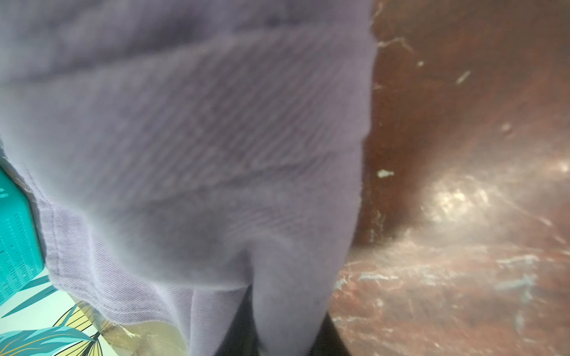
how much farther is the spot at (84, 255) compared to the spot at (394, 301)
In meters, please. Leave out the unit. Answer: 0.098
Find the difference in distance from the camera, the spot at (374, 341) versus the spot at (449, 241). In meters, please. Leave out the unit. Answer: 0.037
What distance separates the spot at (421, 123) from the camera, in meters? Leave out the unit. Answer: 0.074
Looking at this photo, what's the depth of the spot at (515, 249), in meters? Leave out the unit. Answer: 0.075
